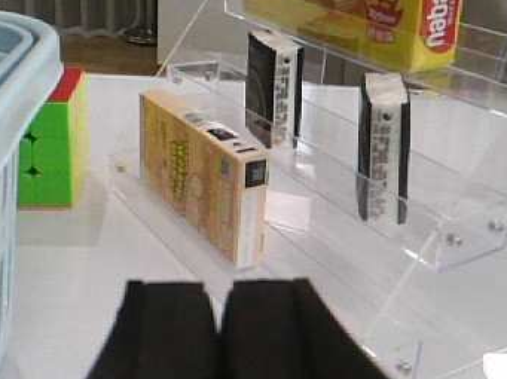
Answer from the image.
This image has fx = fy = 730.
How far does the tissue lie from the point of view of this shot?
Around 19.6 inches.
Compute the real length of the tissue.
Estimated 3.1 inches.
